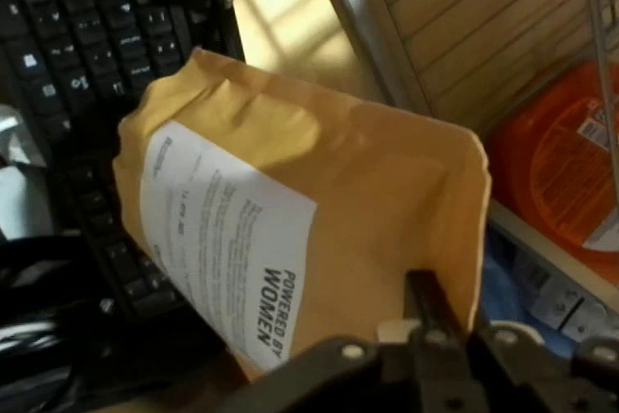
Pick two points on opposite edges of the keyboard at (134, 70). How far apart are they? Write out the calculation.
Real size: about 14.5 cm
Opposite edges: (31, 132), (232, 12)
Size in pixels = sqrt((232 - 31)^2 + (132 - 12)^2) = 234 px
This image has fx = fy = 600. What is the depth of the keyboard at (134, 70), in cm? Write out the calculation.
Distance = focal length * real size / size in pixels = 600 * 14.5 / 234 = 37.2 cm
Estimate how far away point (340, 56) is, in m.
0.471
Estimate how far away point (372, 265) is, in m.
0.175
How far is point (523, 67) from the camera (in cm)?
54.0
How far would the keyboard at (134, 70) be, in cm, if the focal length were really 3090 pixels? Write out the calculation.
Distance = focal length * real size / size in pixels = 3090 * 14.5 / 234 = 191.5 cm
